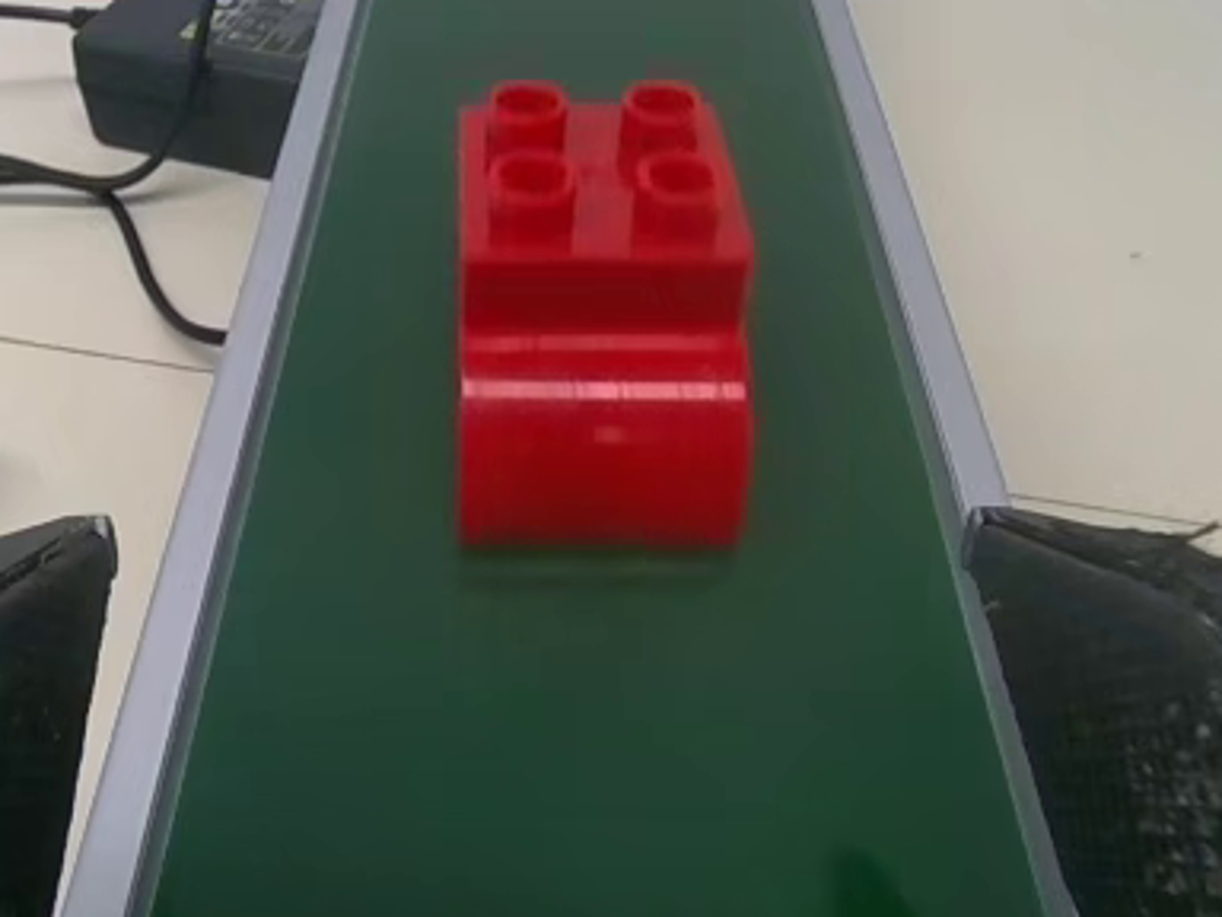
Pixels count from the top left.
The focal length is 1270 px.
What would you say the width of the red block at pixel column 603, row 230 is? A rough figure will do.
Something like 3 centimetres.

